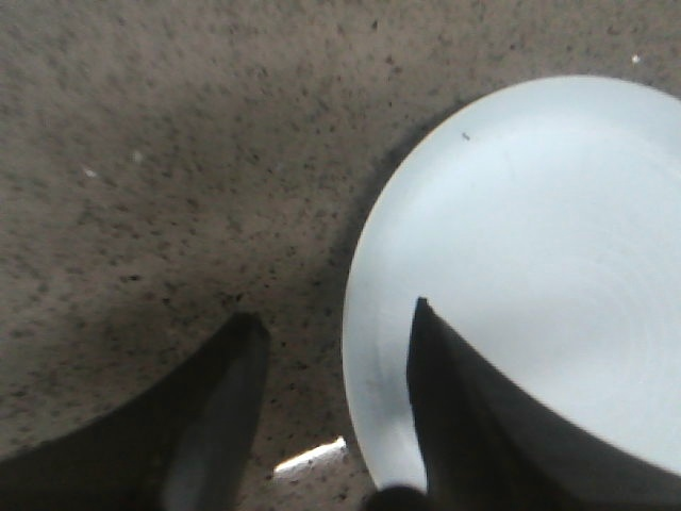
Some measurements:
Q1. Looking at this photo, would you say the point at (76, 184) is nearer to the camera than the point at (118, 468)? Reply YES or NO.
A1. NO

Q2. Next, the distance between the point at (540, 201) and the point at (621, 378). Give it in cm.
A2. 7.0

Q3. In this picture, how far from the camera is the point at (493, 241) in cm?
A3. 18.8

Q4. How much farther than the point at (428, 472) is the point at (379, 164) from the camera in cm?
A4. 7.7

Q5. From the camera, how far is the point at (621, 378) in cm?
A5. 19.1

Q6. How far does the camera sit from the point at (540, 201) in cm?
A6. 19.4

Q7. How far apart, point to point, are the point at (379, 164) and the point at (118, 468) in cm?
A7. 14.0

